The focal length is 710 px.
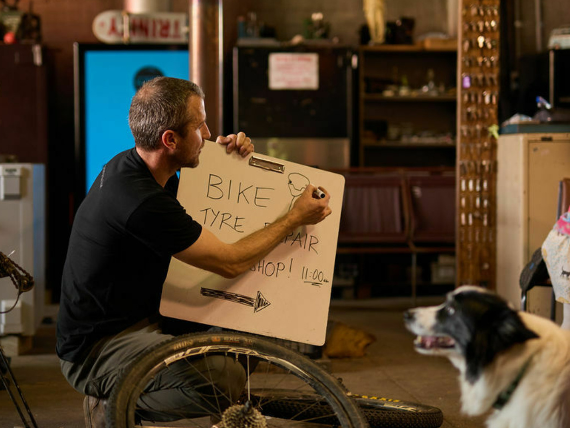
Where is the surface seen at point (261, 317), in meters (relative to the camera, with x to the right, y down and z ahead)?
(-0.08, 0.36, 2.44)

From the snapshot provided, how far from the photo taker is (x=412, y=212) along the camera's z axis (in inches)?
242

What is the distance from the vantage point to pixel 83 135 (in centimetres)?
667

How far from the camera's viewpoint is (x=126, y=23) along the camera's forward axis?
6532 millimetres

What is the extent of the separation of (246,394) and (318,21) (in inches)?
205

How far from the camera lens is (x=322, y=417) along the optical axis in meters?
2.52

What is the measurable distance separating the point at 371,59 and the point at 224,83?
158 centimetres

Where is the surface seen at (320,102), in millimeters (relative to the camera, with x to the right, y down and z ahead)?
(340, -1077, 6848)

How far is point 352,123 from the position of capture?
23.0 feet

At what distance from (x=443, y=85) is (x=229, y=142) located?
17.6 ft

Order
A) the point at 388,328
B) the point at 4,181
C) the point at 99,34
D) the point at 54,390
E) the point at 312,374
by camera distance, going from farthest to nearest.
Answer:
1. the point at 99,34
2. the point at 388,328
3. the point at 4,181
4. the point at 54,390
5. the point at 312,374

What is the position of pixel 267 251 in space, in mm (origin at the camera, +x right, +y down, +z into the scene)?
(-60, 126, 2373)

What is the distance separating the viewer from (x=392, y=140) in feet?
23.7

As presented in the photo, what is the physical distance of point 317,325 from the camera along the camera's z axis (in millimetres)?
2473

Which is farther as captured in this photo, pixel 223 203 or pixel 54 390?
pixel 54 390

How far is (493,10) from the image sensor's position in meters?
4.71

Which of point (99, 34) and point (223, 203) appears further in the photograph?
point (99, 34)

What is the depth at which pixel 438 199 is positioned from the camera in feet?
20.5

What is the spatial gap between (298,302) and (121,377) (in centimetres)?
72

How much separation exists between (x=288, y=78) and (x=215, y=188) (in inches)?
177

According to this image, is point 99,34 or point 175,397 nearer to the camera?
point 175,397

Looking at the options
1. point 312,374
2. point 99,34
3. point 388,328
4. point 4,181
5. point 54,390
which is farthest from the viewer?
point 99,34

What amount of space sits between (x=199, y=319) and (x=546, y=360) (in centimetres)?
125
